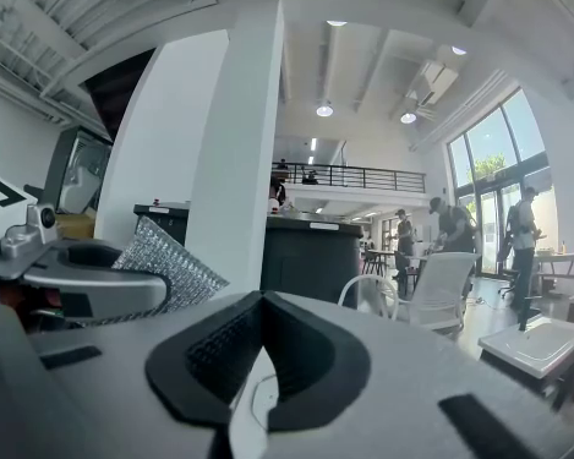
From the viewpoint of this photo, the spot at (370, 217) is 686.4 centimeters away.
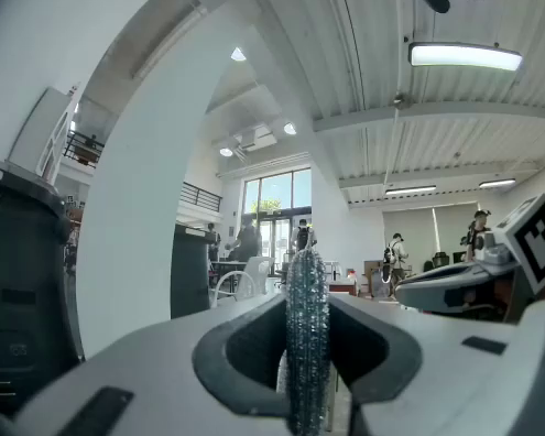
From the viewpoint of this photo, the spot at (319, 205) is 549.2 centimeters away.
